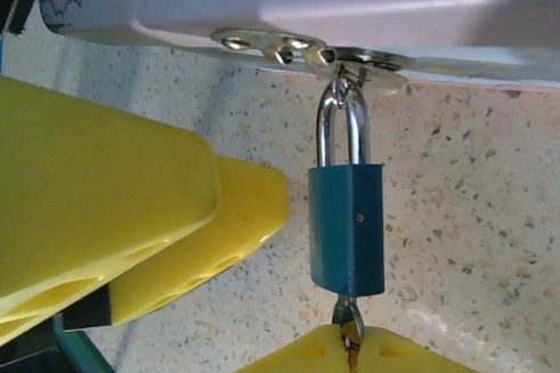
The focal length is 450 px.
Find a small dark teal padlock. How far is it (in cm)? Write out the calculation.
Pixel: (345, 193)
Edges: (344, 75), (347, 297)
Span in pixels = √((347 - 344)² + (297 - 75)²) = 222 px
True span ≈ 4.1 cm
Distance from the camera = focal length · true span / span in pixels = 450 · 4.1 / 222 = 8.3 cm
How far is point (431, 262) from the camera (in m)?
0.124
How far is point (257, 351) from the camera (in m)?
0.177
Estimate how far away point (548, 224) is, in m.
0.104
